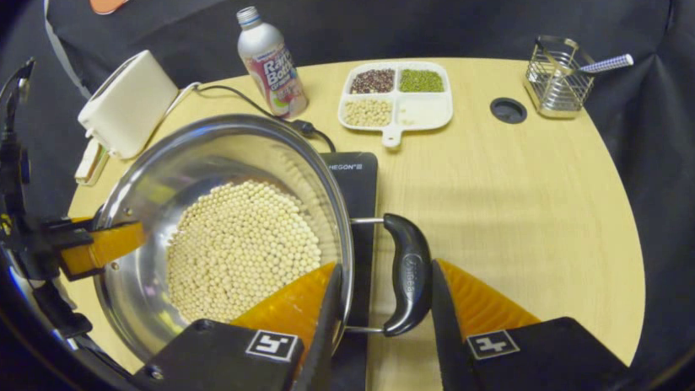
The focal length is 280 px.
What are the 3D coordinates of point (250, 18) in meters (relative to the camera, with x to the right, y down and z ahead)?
(-0.130, -0.238, 0.248)

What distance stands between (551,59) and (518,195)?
195 millimetres

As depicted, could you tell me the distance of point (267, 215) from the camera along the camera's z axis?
23.1cm

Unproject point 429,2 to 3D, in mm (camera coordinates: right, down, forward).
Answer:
(142, -403, 362)

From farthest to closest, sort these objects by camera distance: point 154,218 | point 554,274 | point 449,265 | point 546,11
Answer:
point 546,11, point 154,218, point 554,274, point 449,265

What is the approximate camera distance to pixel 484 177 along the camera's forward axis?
0.273 meters

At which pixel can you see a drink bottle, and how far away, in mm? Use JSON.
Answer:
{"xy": [272, 63], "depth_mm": 303}

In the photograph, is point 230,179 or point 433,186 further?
point 433,186

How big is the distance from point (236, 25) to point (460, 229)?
1.985 ft

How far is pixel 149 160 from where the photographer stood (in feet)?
0.703

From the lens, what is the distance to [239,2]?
1.270 ft

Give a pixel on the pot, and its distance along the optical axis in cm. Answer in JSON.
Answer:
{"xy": [209, 147], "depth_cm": 22.3}

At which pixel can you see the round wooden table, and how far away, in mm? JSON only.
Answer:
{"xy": [557, 216], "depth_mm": 228}

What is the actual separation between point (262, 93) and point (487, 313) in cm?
38.8

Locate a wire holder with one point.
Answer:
(557, 77)

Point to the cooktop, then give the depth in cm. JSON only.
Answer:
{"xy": [353, 174], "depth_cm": 25.6}

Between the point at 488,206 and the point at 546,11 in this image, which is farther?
the point at 546,11

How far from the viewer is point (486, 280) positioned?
0.730ft

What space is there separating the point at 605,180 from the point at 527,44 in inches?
15.09

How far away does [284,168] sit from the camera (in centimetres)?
21.2

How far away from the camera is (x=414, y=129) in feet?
1.012

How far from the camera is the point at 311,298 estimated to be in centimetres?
11.7
